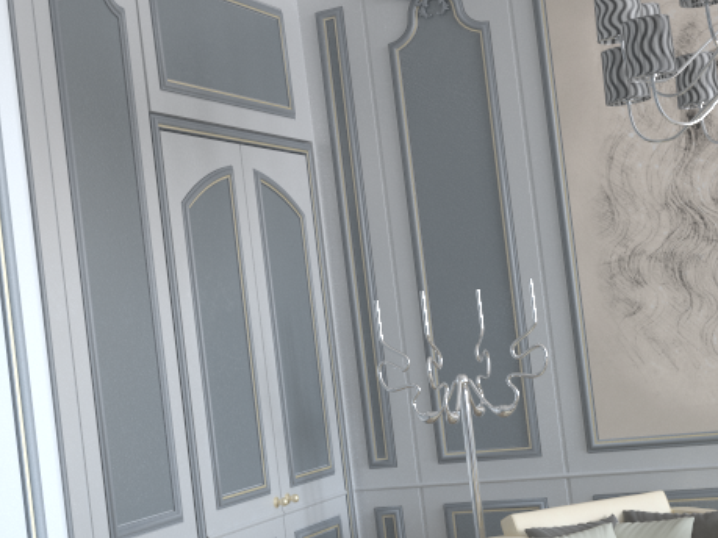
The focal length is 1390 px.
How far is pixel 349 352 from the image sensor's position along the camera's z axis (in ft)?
18.3

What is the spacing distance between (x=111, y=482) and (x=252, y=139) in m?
1.62

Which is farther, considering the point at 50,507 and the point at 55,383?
the point at 55,383

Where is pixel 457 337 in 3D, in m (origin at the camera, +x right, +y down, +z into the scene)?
(0.38, 0.26, 5.39)

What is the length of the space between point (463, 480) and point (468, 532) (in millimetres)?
201

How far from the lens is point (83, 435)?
12.9 ft

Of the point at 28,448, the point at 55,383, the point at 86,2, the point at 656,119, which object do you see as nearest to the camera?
the point at 28,448

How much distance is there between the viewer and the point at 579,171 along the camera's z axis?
205 inches

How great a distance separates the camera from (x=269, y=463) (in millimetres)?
4945

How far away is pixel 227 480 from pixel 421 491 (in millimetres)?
1068

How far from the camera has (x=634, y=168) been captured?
5.13 meters

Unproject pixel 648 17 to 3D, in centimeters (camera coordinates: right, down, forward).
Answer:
(68, -59, 338)

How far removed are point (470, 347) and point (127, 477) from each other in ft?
5.64

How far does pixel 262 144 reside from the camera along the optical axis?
17.1 ft

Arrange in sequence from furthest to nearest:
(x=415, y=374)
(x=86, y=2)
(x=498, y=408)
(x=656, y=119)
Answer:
(x=415, y=374), (x=656, y=119), (x=498, y=408), (x=86, y=2)

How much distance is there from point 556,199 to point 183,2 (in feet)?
5.09

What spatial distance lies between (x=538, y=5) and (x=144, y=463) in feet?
7.57

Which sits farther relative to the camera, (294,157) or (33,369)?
(294,157)

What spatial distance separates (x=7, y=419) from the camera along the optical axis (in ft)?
6.69

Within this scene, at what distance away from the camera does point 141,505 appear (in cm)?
415

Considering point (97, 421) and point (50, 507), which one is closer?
point (50, 507)

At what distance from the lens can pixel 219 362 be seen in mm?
4711

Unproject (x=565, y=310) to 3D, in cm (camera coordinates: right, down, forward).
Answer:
(76, 16, 522)
